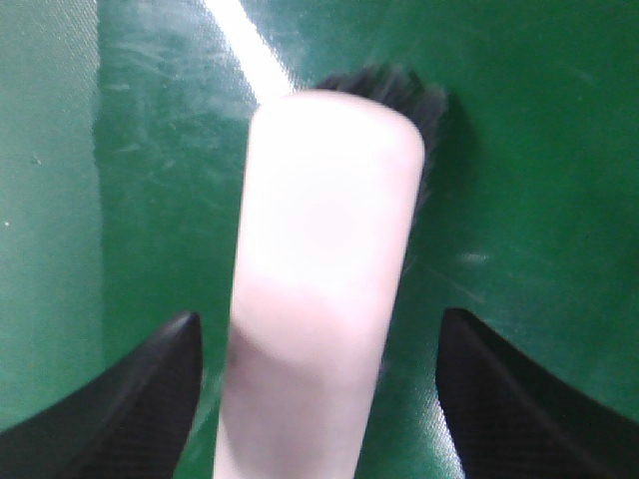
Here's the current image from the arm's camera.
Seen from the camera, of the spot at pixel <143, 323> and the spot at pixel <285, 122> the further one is the spot at pixel <143, 323>.
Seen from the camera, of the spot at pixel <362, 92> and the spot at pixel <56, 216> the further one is the spot at pixel <56, 216>.
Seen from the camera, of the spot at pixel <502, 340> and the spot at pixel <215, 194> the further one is the spot at pixel <215, 194>.
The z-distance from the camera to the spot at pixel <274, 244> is 10.9cm.
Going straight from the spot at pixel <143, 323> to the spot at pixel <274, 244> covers 10.6cm.
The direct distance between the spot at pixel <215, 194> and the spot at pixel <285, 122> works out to 7.3cm.
